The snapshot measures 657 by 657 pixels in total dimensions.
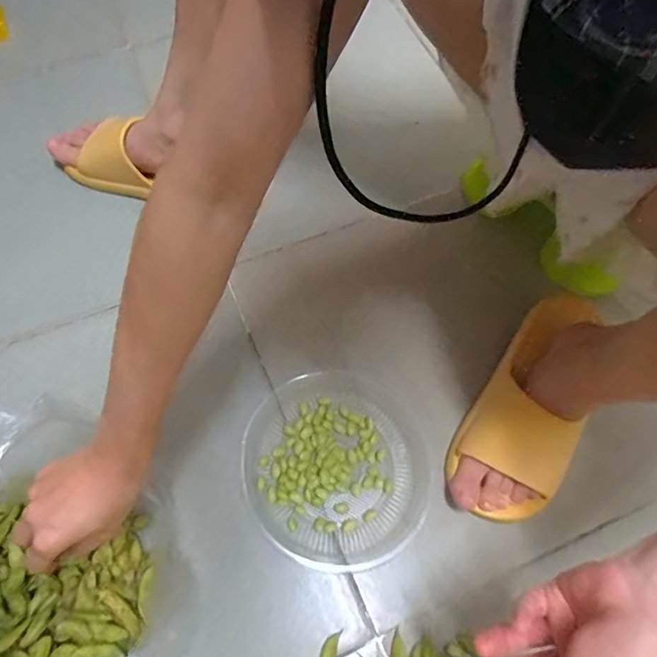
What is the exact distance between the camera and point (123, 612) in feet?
1.357

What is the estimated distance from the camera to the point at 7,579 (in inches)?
16.04

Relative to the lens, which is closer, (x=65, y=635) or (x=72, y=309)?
(x=65, y=635)

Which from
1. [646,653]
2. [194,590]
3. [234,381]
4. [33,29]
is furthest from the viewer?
[33,29]

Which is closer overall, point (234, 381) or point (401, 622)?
point (401, 622)

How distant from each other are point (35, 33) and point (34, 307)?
1.411 ft

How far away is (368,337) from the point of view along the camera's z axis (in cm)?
56.3

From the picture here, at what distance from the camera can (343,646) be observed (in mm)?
452

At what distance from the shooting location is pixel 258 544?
19.08 inches

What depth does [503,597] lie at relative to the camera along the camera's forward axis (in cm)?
47.4

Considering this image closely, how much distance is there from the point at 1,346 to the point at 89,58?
44.3 cm

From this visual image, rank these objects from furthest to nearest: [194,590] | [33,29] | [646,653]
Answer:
[33,29]
[194,590]
[646,653]

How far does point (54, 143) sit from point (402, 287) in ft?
1.492

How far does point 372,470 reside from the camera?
20.15 inches

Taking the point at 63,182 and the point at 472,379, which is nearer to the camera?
the point at 472,379

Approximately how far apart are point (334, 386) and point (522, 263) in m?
0.266

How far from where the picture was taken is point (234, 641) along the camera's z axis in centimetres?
45.2

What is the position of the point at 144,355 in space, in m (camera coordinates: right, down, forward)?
(-0.119, 0.017, 0.323)

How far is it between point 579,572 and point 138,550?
13.93 inches

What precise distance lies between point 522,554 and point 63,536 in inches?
15.64

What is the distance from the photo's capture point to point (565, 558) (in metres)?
0.506

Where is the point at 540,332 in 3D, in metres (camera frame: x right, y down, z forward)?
(0.211, 0.003, 0.526)

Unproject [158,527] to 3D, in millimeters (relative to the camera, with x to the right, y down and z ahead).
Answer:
(-158, 184, 467)
